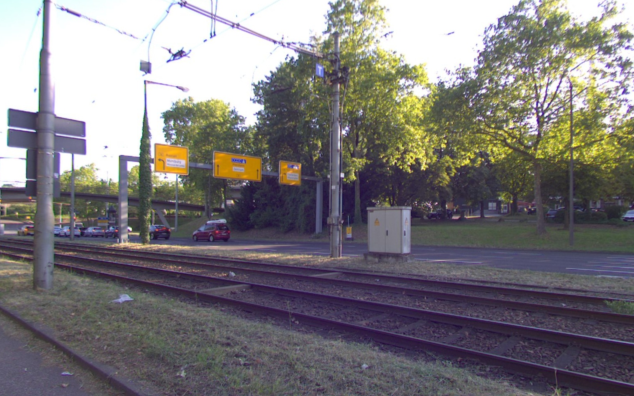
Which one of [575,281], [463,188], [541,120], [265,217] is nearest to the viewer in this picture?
[575,281]

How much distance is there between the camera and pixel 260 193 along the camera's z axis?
48531 millimetres

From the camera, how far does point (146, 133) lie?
83.9 ft

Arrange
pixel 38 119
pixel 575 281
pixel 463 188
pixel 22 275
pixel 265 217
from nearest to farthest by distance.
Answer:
1. pixel 38 119
2. pixel 575 281
3. pixel 22 275
4. pixel 265 217
5. pixel 463 188

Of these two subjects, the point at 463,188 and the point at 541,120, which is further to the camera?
the point at 463,188

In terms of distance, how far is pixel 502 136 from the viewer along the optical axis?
2970 centimetres

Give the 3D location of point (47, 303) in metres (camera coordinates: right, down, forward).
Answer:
(-4.28, 1.64, 6.59)

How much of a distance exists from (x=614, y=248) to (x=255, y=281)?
22015 mm

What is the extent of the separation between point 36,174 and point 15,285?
8.02ft

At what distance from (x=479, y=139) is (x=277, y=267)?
23589 mm

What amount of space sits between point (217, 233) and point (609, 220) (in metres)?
39.8

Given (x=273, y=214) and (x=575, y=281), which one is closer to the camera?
(x=575, y=281)

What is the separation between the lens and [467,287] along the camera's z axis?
9.35m

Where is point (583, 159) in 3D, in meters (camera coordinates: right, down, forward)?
(19.24, -2.66, 29.22)

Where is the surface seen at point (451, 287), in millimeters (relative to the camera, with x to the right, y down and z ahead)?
(3165, 2053, 9520)

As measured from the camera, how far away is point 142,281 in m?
11.1

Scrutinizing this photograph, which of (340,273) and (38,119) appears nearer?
(38,119)

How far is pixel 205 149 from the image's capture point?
183 feet

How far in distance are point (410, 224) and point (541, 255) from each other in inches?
459

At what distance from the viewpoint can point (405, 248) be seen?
12.8 metres

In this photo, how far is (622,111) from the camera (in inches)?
1020

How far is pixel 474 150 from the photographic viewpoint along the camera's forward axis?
117 ft

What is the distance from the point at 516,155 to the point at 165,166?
27942mm
